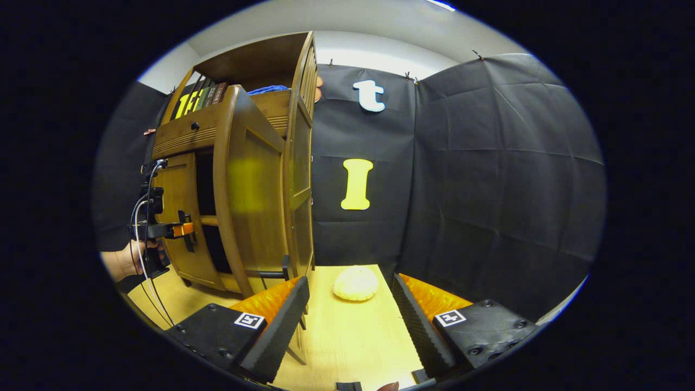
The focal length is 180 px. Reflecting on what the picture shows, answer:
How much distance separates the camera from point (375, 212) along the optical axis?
24.74 inches

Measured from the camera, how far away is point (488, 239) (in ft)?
1.187

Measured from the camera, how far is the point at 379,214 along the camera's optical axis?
0.634 m

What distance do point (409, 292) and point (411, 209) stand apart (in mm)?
604

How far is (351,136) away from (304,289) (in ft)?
1.846

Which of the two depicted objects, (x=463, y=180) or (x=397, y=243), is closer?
(x=463, y=180)

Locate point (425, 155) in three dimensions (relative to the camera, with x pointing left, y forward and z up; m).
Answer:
(-0.300, 0.616, 0.196)

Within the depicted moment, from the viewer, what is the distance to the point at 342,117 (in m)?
0.555

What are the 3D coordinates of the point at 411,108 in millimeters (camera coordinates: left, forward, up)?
(-278, 641, 460)

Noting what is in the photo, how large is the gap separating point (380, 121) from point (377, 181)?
264 millimetres

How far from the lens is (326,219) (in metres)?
0.573

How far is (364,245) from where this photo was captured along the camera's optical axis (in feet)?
2.056

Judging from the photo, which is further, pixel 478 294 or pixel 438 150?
pixel 438 150

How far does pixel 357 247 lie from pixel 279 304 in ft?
1.801

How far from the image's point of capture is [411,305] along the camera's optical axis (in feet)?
0.278

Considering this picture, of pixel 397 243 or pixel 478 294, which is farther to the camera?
pixel 397 243

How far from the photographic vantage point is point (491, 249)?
347 millimetres

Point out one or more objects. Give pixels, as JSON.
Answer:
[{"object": "light wooden tabletop", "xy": [348, 336]}]
